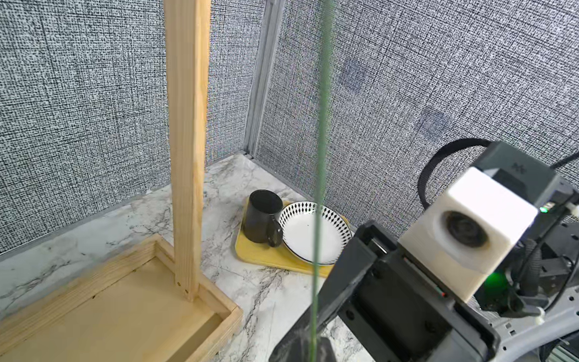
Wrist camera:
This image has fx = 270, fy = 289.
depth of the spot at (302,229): 69.3 centimetres
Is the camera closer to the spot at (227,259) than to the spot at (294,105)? Yep
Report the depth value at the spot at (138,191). 69.4 centimetres
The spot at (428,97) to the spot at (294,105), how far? 37.5 centimetres
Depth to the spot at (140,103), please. 60.9 centimetres
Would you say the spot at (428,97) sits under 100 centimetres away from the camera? Yep
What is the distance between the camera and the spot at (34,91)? 46.6 centimetres
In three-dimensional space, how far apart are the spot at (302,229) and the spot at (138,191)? 42.3 centimetres
